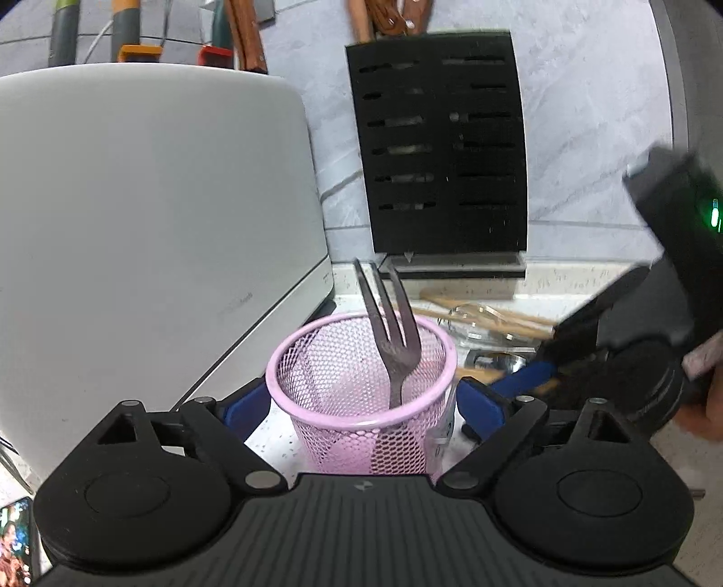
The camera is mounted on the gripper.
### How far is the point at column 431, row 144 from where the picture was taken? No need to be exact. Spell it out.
Twenty-nine centimetres

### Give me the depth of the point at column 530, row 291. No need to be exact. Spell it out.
Thirty-six centimetres

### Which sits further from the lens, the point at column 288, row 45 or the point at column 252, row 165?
The point at column 288, row 45

